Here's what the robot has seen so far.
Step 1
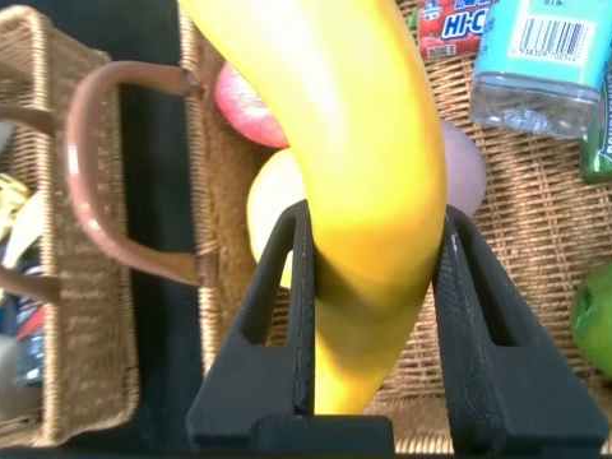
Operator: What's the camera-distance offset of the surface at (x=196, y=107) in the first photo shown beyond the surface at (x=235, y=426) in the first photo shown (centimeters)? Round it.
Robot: 17 centimeters.
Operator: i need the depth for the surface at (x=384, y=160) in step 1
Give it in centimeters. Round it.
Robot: 9 centimeters.
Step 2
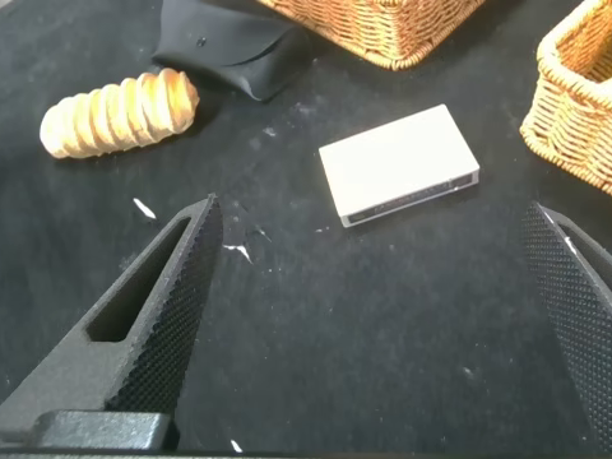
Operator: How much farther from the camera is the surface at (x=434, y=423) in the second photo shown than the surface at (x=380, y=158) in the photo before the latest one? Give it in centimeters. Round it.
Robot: 13 centimeters.
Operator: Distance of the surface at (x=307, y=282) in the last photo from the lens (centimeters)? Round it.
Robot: 28 centimeters.
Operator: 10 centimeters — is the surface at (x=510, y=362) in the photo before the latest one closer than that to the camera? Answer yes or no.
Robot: Yes.
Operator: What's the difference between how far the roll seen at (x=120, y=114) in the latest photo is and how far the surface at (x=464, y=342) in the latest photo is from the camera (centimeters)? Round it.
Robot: 14 centimeters.
